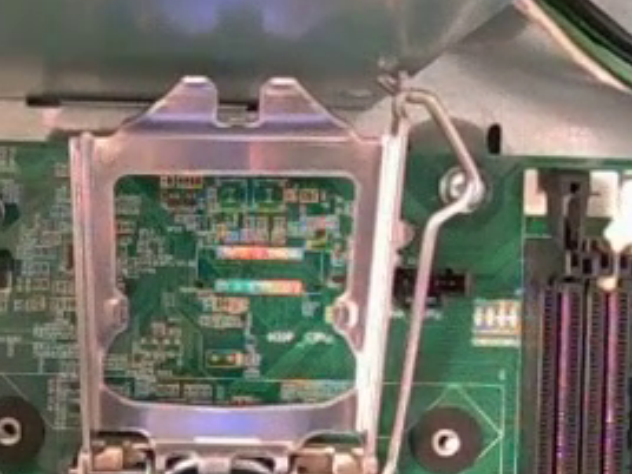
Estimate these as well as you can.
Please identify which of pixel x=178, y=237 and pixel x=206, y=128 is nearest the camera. Pixel x=206, y=128.
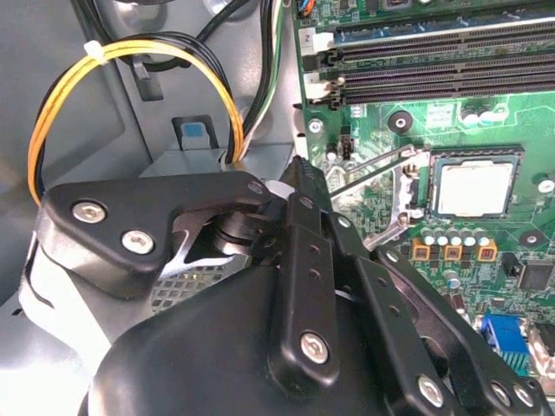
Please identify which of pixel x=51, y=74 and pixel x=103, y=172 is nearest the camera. Pixel x=51, y=74.
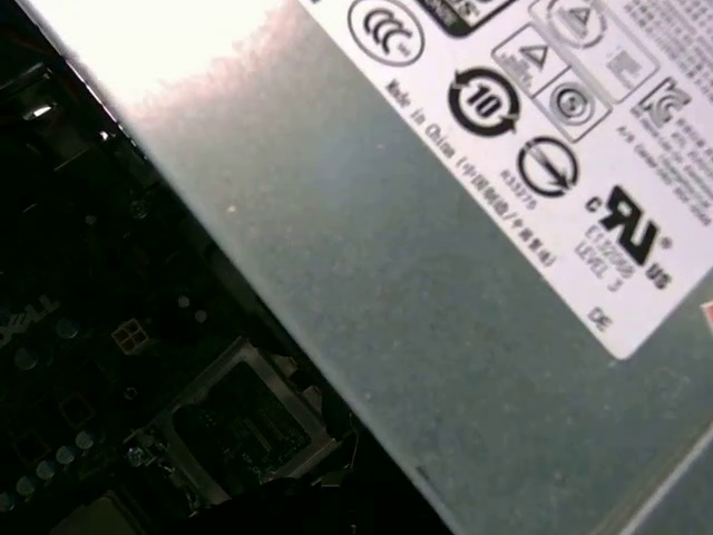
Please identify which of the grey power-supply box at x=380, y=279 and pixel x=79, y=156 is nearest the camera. The grey power-supply box at x=380, y=279.
